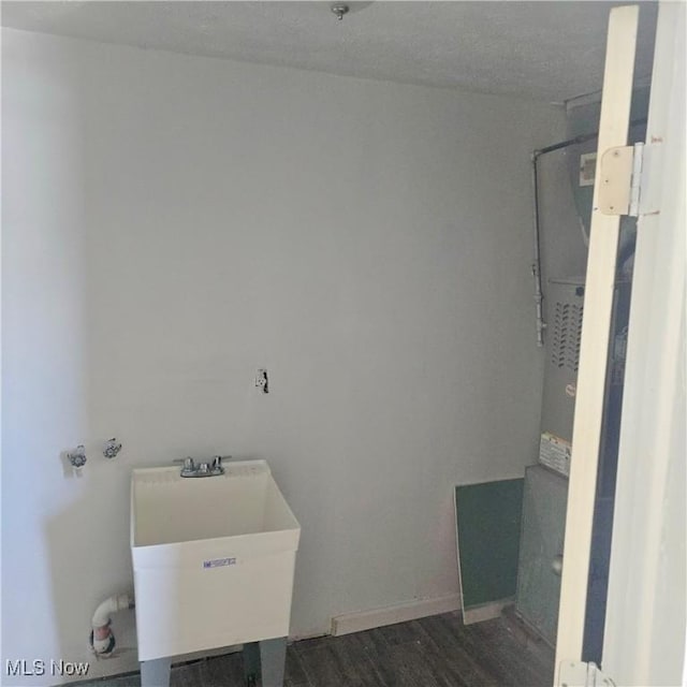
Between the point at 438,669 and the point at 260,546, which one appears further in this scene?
the point at 438,669

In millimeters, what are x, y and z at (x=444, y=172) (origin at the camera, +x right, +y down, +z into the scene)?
(343, -580, 2211)

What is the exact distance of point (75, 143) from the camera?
1.79 m

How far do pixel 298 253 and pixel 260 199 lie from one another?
0.21 meters

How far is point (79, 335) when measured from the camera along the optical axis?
1.88 meters

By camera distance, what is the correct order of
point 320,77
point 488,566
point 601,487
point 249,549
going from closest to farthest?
point 601,487, point 249,549, point 320,77, point 488,566

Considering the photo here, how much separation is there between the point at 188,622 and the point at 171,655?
10 cm

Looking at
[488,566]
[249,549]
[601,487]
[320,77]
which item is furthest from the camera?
[488,566]

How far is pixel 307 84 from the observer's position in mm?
1997

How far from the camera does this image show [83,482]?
194 centimetres

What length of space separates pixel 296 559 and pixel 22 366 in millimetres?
1087

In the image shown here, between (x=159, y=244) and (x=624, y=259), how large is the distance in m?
1.36

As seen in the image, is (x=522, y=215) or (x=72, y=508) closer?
(x=72, y=508)

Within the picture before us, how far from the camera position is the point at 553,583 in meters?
2.13

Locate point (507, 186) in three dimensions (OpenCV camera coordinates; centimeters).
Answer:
(58, -55, 230)

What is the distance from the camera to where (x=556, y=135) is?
2309mm

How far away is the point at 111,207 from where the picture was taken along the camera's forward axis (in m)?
1.86

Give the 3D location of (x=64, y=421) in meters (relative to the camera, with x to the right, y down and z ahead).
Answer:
(-0.81, 0.23, 1.90)

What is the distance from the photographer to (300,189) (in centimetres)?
204

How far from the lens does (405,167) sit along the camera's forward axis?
84.8 inches

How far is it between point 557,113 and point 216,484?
1.72 meters

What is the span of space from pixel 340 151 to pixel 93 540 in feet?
4.66
